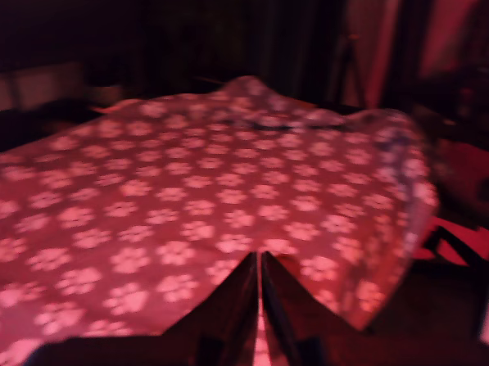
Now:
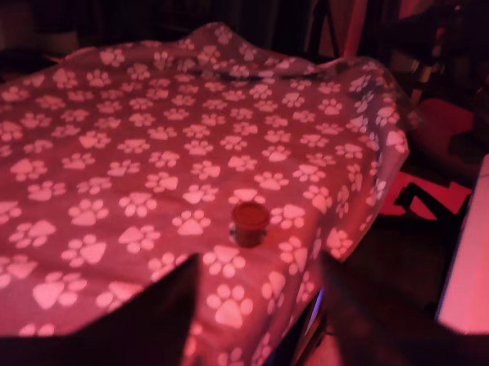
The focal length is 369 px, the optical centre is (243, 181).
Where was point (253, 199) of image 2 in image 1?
[284, 249]
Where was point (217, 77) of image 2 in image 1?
[249, 127]
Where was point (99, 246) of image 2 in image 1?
[139, 295]
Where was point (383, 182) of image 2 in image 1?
[414, 234]
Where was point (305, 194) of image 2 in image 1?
[334, 245]
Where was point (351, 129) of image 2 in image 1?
[379, 180]
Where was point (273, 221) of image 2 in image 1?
[303, 272]
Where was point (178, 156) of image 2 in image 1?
[212, 205]
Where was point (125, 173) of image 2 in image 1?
[164, 222]
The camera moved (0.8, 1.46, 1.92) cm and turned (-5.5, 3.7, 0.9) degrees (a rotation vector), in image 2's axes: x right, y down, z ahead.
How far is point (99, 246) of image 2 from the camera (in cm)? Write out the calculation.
Match in image 1: (139, 295)
Lens distortion: small
Corrected for the turn = (139, 295) rotated by (5.5, -3.7, -0.9) degrees = (117, 261)
Disparity in x = 117 − 99 = 18 px
Pixels from centre = 117 − 243 = -126 px
Depth = (focal length × move right − pixels from centre × move ahead) ÷ disparity = (369 × 0.8 − (-126) × 1.92) ÷ 18 = (295.2 − (-241.92)) ÷ 18 = 537.12 ÷ 18 = 29.8 cm
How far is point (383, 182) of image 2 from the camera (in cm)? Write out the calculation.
Match in image 1: (414, 234)
Lens distortion: small
Corrected for the turn = (414, 234) rotated by (5.5, -3.7, -0.9) degrees = (385, 195)
Disparity in y = 195 − 182 = 13 px
Pixels from centre = 195 − 181 = 14 px
Depth = (focal length × move down − pixels from centre × move ahead) ÷ disparity = (369 × 1.46 − 14 × 1.92) ÷ 13 = (538.74 − 26.88) ÷ 13 = 511.86 ÷ 13 = 39.4 cm
